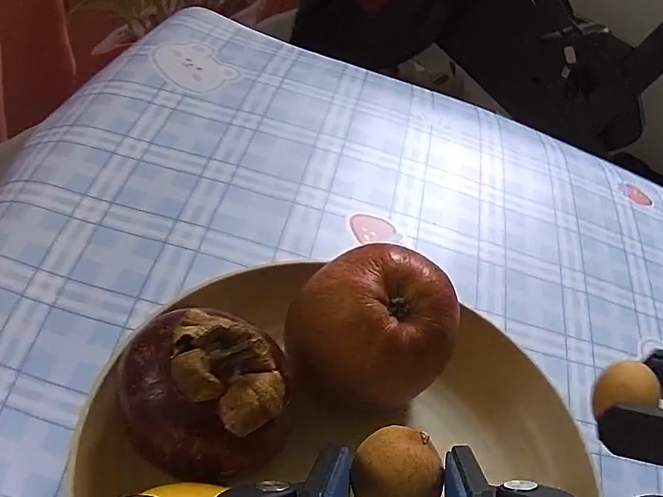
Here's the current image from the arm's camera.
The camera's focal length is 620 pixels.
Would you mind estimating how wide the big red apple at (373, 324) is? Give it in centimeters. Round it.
About 6cm.
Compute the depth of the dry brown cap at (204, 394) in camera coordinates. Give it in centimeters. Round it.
It's roughly 17cm from the lens.
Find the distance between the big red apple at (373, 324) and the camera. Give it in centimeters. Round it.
It's about 20cm away.
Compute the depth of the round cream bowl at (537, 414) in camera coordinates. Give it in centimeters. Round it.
About 25cm from the camera.
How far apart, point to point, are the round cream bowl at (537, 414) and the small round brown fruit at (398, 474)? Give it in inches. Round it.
5in or so.
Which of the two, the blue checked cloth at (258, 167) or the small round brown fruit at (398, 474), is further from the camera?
The blue checked cloth is the more distant one.
